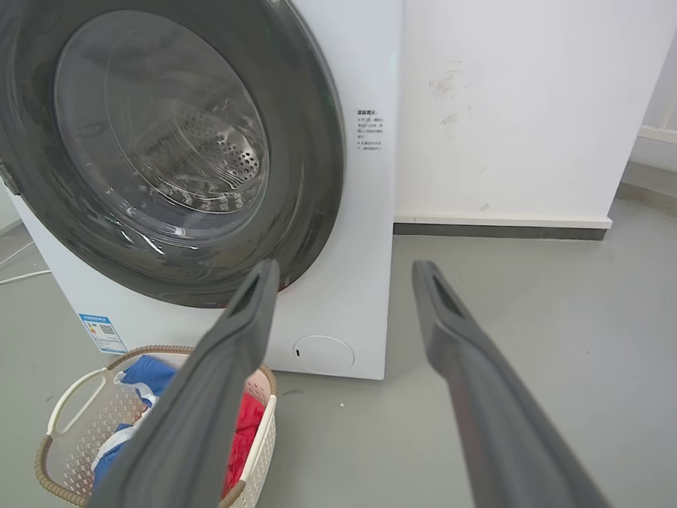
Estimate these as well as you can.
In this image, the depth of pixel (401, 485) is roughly 21.3 inches.
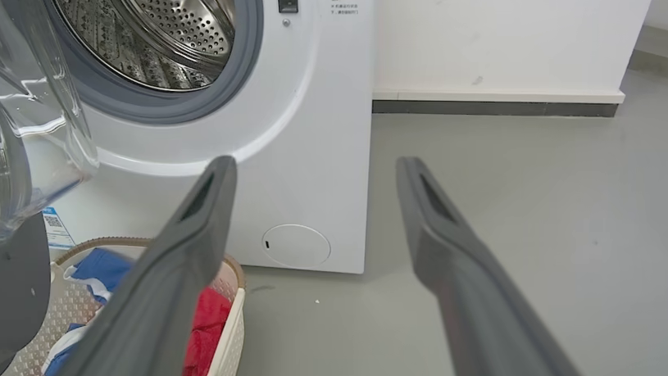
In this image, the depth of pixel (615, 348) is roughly 25.4 inches.
